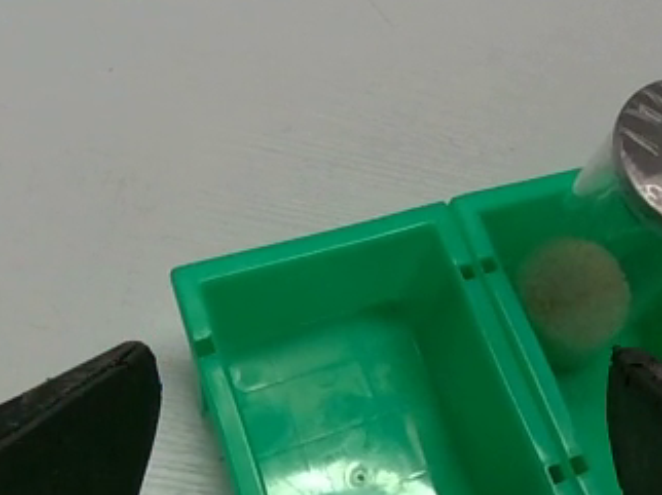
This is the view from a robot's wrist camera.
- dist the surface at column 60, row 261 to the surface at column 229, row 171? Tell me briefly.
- Best guess: 9.5 cm.
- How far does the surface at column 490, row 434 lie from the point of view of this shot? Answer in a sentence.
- The depth is 33.8 cm.
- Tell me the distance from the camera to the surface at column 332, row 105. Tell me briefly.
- 46.0 cm.
